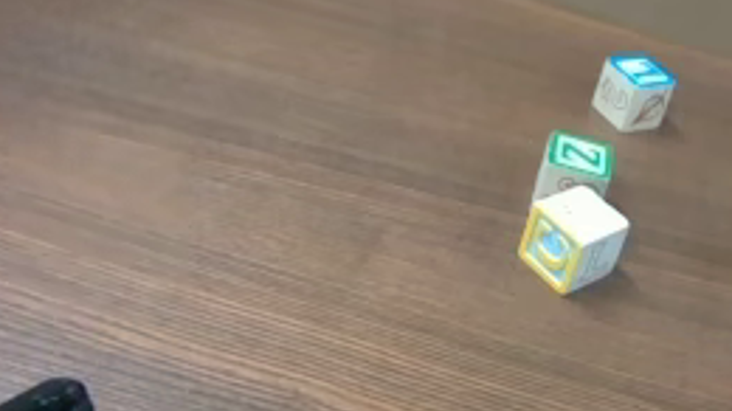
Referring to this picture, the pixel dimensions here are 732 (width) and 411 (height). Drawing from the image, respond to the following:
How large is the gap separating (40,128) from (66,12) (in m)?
0.107

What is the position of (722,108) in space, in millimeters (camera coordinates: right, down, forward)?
(216, -58, 527)

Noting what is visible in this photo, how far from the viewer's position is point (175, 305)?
344 millimetres

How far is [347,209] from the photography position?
1.312ft

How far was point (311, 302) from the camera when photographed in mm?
355

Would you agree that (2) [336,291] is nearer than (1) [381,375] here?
No

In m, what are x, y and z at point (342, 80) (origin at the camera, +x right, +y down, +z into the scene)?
(-0.011, -0.066, 0.485)

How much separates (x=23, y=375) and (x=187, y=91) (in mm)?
177

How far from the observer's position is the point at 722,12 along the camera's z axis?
1.884 ft

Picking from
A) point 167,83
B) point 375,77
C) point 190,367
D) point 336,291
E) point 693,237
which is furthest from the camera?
point 375,77

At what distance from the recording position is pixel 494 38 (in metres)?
0.554

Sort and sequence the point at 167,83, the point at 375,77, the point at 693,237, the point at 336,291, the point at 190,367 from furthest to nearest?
the point at 375,77
the point at 167,83
the point at 693,237
the point at 336,291
the point at 190,367

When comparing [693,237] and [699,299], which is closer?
[699,299]

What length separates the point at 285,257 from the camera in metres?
0.371

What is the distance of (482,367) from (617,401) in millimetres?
51

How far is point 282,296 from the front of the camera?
35.4 cm

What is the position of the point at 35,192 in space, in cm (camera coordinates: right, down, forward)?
(-12.3, -0.6, 38.2)

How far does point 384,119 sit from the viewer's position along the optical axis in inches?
18.16

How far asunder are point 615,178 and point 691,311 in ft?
0.310

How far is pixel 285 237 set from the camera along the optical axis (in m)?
0.380

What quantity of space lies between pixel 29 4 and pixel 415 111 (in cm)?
20.3

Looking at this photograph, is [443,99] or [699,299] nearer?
[699,299]

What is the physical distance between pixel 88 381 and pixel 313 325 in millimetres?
74
